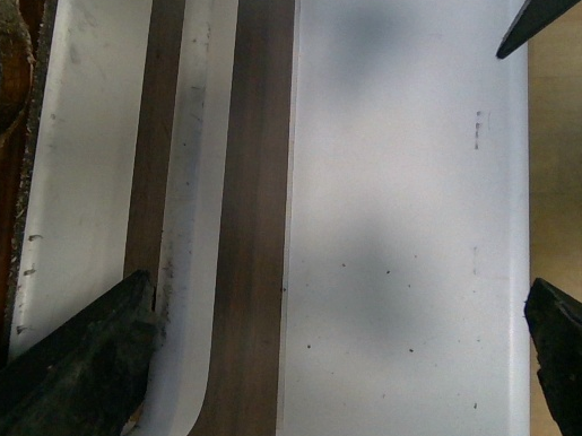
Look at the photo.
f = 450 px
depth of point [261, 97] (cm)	21.8
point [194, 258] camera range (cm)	9.1
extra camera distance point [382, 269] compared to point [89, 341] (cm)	16.4
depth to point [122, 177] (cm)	10.9
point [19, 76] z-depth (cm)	9.3
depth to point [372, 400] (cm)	23.5
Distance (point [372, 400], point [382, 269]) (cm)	6.8
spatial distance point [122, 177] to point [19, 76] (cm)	3.0
